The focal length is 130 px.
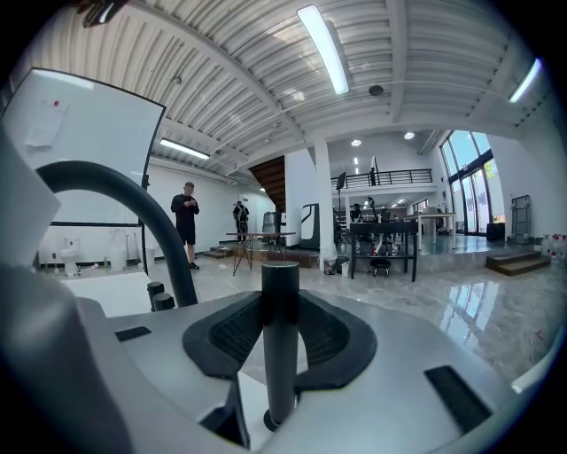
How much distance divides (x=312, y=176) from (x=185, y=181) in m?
4.19

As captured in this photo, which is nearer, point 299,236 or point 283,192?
point 299,236

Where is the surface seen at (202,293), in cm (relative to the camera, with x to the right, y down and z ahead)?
(-103.3, 88.9, 146.1)

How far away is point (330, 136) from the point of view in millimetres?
2385

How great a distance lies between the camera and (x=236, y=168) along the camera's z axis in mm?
3888

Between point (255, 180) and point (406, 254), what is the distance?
5.03 m

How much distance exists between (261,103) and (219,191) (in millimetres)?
3410

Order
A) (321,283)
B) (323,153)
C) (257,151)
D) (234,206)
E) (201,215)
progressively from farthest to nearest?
(234,206), (201,215), (257,151), (323,153), (321,283)

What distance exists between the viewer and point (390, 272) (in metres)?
1.87

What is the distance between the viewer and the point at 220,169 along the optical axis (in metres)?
4.14

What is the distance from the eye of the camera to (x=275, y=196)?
480.1 centimetres

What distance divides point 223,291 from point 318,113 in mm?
3370

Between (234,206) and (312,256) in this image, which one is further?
(234,206)

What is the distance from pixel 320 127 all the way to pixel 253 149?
178.9 centimetres

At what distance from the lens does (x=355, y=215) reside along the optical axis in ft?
11.77

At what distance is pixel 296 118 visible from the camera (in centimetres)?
221.4

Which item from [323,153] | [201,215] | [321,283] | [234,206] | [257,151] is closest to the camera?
[321,283]

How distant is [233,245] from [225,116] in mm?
3522

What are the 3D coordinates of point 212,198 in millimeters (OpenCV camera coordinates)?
(-2434, -926, 4263)

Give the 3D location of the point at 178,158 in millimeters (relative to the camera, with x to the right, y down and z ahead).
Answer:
(-3082, -1976, 3123)

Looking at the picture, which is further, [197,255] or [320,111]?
[197,255]

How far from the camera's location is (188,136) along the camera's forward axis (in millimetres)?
2248

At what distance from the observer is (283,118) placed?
2.08 m
